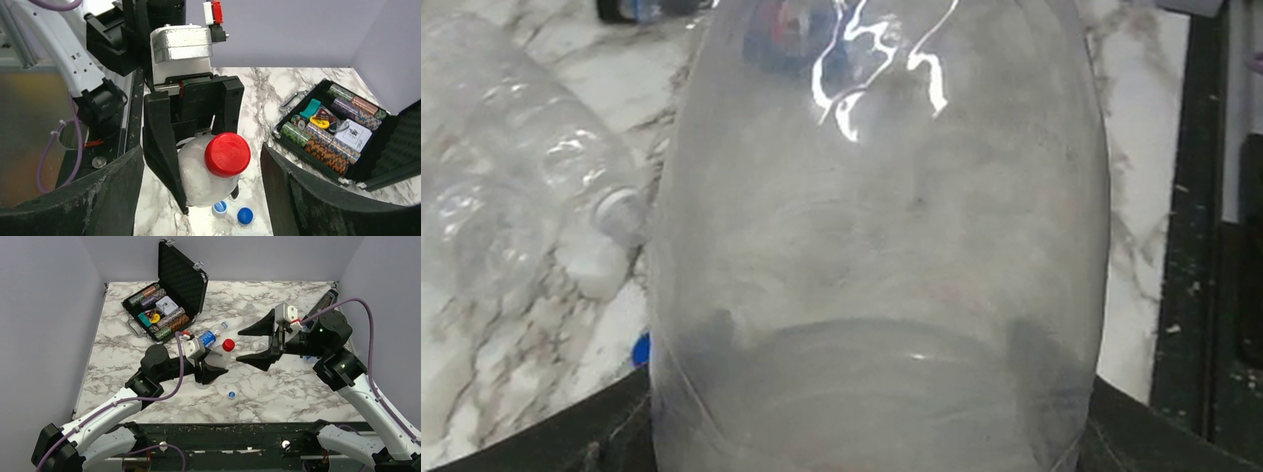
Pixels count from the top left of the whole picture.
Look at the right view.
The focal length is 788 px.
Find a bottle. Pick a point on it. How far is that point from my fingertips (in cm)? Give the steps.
Where the fingertips would meet: pixel (873, 342), depth: about 14.9 cm
Bottle: pixel (873, 354), depth: about 7.6 cm
Ahead = object depth - fingertip depth = 7.6 - 14.9 = -7.3 cm
Right of the fingertips: about 0.3 cm
Down from the fingertips: about -0.8 cm
Total distance = sqrt(ahead^2 + right^2 + down^2) = sqrt((-7.3)^2 + 0.3^2 + (-0.8)^2) = 7.3 cm
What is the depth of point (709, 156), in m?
0.08
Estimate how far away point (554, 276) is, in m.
0.45
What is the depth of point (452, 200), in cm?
47.1
